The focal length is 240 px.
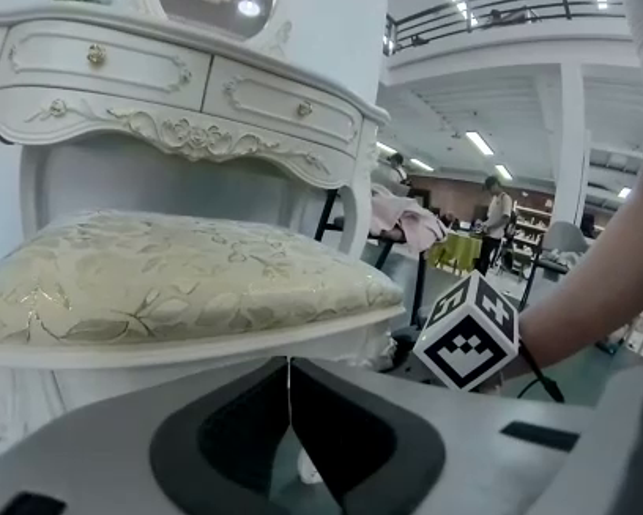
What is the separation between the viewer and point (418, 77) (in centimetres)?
268.7

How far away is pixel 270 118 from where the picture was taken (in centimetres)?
43.4

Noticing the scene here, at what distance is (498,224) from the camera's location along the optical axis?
9.752 feet

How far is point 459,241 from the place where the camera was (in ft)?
10.00

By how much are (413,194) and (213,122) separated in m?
0.98

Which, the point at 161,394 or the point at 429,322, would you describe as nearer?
the point at 161,394

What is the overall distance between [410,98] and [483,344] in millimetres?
4472

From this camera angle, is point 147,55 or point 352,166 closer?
point 147,55

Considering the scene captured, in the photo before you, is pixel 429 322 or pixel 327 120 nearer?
pixel 429 322

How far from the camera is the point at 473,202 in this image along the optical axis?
18.301 ft

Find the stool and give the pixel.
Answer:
(182, 282)

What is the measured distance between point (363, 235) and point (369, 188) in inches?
5.34

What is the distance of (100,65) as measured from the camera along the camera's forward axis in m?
0.22

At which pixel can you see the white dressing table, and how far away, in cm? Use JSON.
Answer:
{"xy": [166, 92], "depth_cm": 30.9}

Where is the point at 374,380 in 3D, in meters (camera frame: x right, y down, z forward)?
(0.021, 0.047, 0.087)

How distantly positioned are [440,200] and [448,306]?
688.1cm

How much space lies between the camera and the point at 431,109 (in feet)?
12.16

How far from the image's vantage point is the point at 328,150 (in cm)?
52.2

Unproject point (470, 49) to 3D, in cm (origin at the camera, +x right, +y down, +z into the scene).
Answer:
(189.7, -245.9, 210.9)
